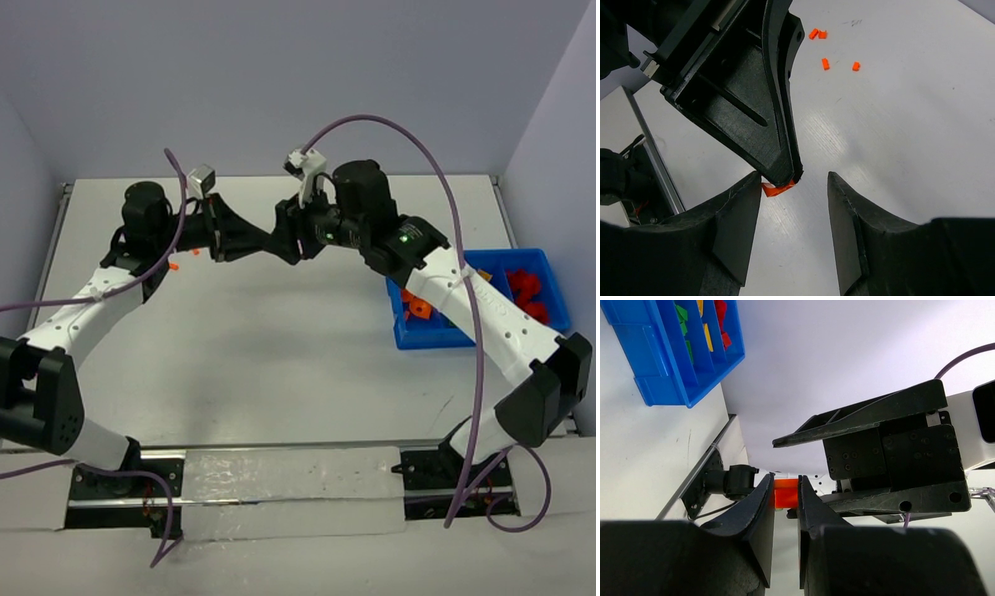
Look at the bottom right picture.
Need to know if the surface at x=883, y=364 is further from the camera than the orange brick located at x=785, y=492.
yes
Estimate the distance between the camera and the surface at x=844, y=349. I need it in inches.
26.6
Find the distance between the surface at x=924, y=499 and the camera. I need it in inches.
6.4
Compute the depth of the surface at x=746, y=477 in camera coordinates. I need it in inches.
22.9
